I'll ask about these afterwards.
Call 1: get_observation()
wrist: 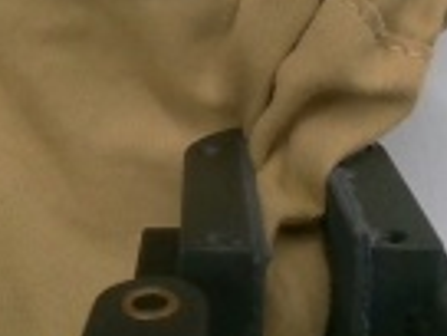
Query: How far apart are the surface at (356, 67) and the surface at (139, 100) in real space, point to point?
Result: Around 0.031 meters.
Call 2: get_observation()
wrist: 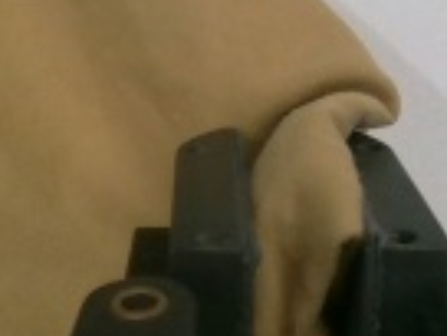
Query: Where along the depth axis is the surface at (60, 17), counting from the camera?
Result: Around 0.130 meters.
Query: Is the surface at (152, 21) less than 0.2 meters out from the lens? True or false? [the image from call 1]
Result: True.
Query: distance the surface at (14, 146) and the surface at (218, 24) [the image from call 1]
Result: Around 0.041 meters.
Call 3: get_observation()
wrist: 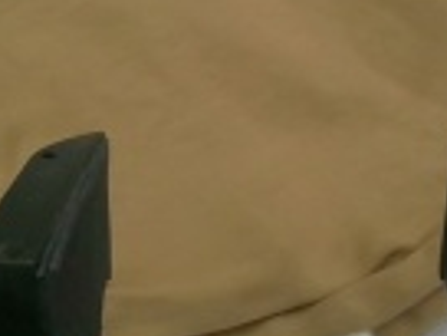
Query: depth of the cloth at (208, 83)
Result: Around 0.188 meters.
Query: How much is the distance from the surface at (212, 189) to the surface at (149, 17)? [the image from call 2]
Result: Around 0.037 meters.
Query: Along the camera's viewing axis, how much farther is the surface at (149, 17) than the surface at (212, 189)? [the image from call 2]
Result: Around 0.025 meters.
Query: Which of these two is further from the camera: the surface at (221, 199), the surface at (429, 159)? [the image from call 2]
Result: The surface at (429, 159).
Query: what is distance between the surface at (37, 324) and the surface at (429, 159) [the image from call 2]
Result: Around 0.085 meters.
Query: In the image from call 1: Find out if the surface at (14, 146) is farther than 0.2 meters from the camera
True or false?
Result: False.
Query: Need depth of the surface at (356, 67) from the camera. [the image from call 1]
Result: Around 0.089 meters.
